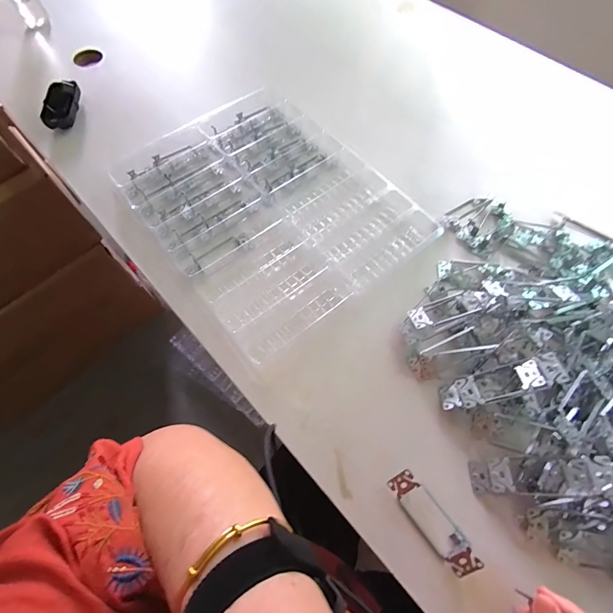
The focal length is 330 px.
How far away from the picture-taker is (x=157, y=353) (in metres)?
1.308

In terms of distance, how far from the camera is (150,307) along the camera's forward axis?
3.938ft

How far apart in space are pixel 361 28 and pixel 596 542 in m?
0.987

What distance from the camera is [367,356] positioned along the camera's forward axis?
43.0 centimetres

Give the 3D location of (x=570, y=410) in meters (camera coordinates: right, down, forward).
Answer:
(0.302, 0.118, 0.378)

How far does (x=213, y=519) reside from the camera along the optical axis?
184 mm

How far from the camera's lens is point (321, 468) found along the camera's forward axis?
377 mm

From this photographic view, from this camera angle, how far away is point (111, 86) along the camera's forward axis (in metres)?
0.656

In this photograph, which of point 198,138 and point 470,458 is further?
point 198,138

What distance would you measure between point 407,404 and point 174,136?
21.66 inches

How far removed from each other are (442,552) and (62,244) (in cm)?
99.8

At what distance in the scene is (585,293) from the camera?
42.1cm

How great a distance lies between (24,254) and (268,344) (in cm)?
73.4

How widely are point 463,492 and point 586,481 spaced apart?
113 mm

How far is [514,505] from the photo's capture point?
1.157 ft

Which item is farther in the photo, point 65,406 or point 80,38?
point 65,406

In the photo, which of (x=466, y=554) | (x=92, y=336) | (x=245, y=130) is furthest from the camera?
(x=92, y=336)

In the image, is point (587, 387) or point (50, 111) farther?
point (50, 111)

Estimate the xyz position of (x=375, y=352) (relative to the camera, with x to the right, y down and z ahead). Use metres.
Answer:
(0.090, 0.060, 0.432)

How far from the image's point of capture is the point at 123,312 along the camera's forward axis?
114.9cm

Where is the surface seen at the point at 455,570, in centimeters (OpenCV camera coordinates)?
(14.9, 26.4, 33.2)

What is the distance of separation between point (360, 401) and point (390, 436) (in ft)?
0.168

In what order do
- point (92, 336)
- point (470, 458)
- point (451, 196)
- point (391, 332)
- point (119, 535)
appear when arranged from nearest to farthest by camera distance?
1. point (119, 535)
2. point (470, 458)
3. point (391, 332)
4. point (451, 196)
5. point (92, 336)
